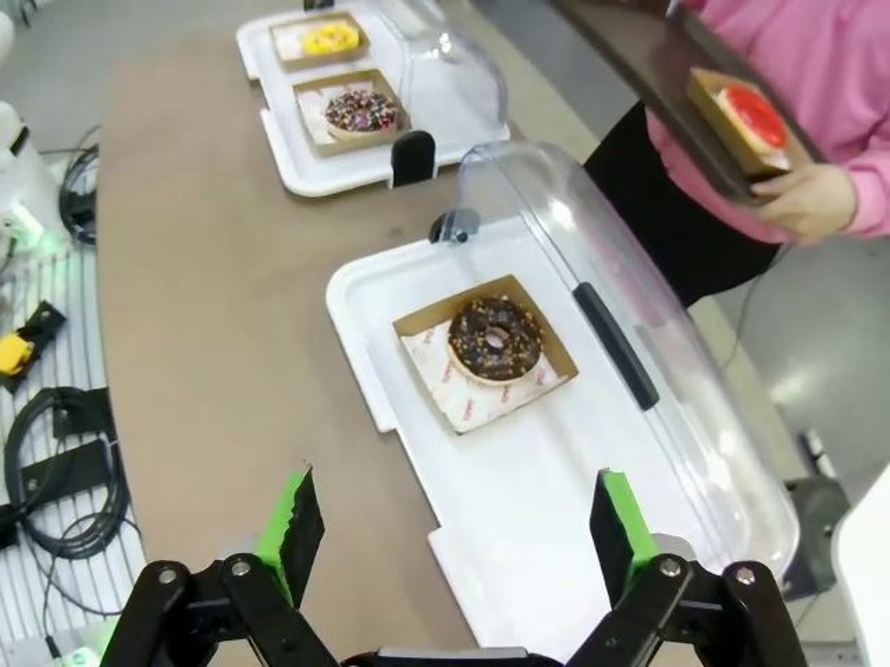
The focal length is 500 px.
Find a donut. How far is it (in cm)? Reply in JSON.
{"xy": [492, 332], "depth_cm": 49.9}
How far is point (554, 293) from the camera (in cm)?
54.8
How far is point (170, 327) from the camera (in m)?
0.482
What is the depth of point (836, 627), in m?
1.180
